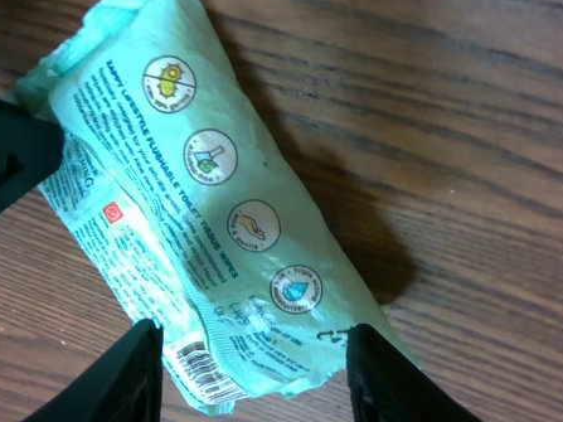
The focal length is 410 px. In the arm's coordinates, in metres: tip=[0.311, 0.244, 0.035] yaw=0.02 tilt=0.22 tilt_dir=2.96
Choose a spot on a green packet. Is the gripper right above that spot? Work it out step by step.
Green packet: at (181, 202)
Where the gripper would land: (272, 320)
Error right in the picture ~ -0.023 m
Error up in the picture ~ 0.028 m
Picture right, in the arm's axes = (cos(yaw), sin(yaw)) = (cos(0.02), sin(0.02)) = (1.000, 0.020)
Picture up, in the arm's axes = (-sin(yaw), cos(yaw)) = (-0.020, 1.000)
Move = error right * picture right + error up * picture up = -0.023 * (1.000, 0.020) + 0.028 * (-0.020, 1.000) = (-0.024, 0.028) m
Goal = tip + move = (0.311, 0.244) + (-0.024, 0.028) = (0.287, 0.272) m
Distance to move = sqrt((-0.024)**2 + 0.028**2) = 0.037 m
Lined up (within 0.02 m)? 0.037 >= 0.02, so no
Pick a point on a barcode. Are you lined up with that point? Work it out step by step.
Barcode: at (214, 383)
Where the gripper would land: (272, 320)
Error right in the picture ~ -0.019 m
Error up in the picture ~ -0.032 m
Picture right, in the arm's axes = (cos(yaw), sin(yaw)) = (cos(0.02), sin(0.02)) = (1.000, 0.020)
Picture up, in the arm's axes = (-sin(yaw), cos(yaw)) = (-0.020, 1.000)
Move = error right * picture right + error up * picture up = -0.019 * (1.000, 0.020) + (-0.032) * (-0.020, 1.000) = (-0.018, -0.032) m
Goal = tip + move = (0.311, 0.244) + (-0.018, -0.032) = (0.293, 0.212) m
Distance to move = sqrt((-0.018)**2 + (-0.032)**2) = 0.037 m
Lined up (within 0.02 m)? 0.037 >= 0.02, so no
